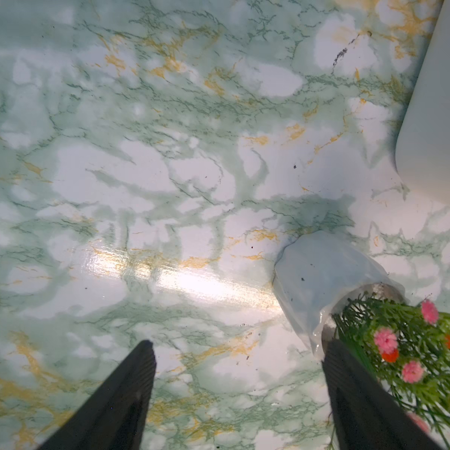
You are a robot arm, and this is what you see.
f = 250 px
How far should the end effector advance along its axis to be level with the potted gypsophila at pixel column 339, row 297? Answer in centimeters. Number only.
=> 7.0
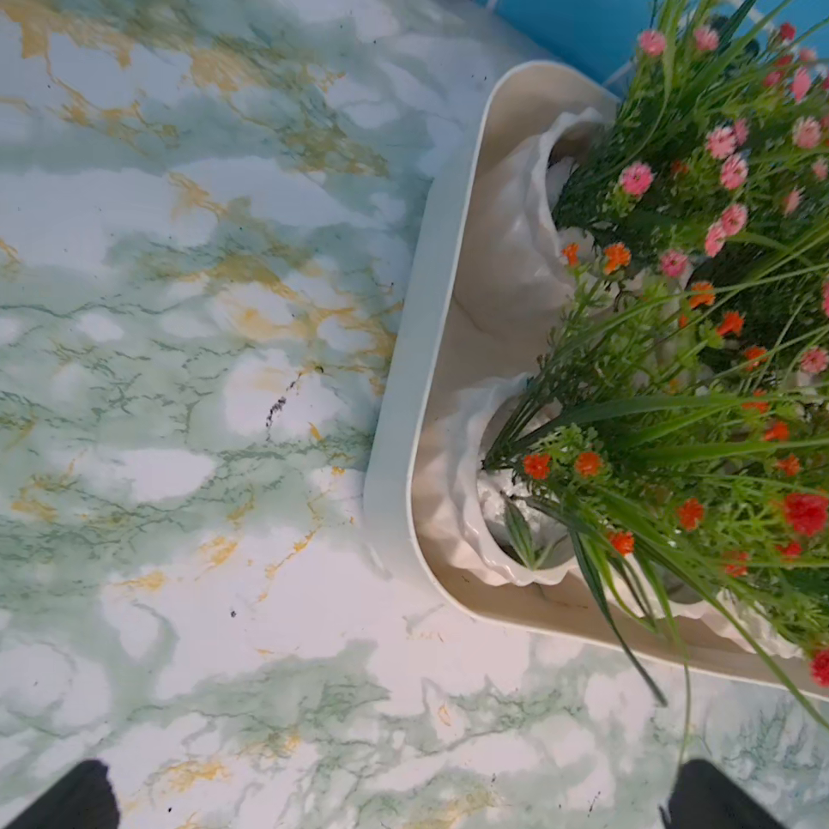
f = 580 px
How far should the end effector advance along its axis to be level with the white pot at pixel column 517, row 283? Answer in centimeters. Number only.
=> 23.3
